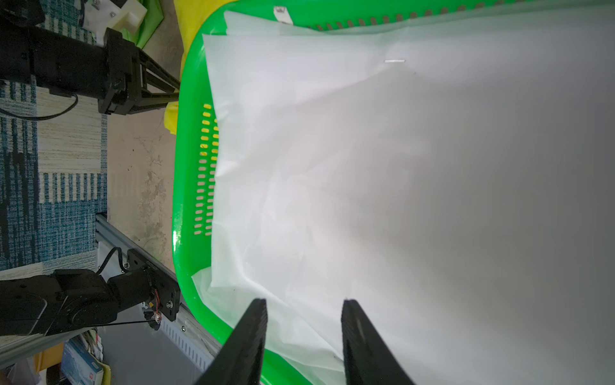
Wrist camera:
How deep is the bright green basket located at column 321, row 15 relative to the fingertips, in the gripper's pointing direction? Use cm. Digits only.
10.2
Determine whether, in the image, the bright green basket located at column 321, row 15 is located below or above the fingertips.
above
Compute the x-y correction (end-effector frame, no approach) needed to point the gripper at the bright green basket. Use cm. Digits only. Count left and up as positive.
[-0.9, +11.9]
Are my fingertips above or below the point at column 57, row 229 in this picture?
below
